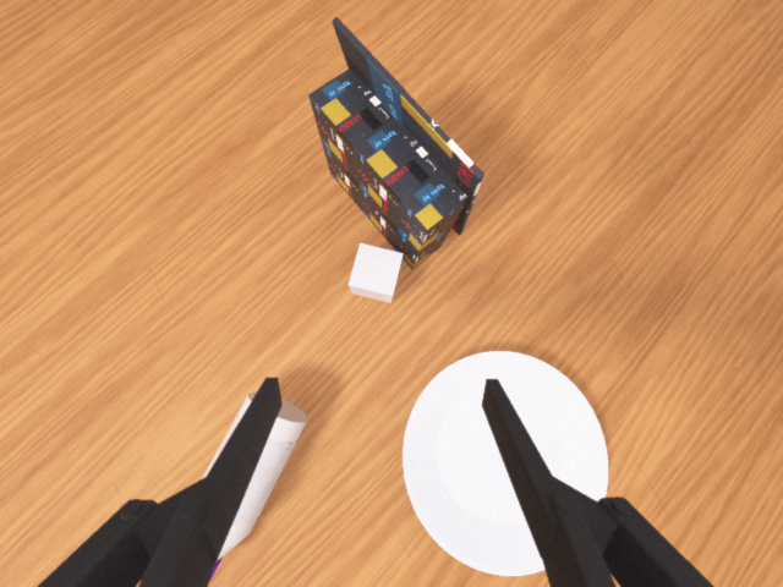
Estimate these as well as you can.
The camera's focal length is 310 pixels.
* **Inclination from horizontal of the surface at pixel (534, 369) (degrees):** 24
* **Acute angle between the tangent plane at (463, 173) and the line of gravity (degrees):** 12
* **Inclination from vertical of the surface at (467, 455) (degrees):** 90
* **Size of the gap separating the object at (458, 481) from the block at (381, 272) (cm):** 7.4
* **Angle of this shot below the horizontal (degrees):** 79
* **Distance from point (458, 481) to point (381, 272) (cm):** 18.5
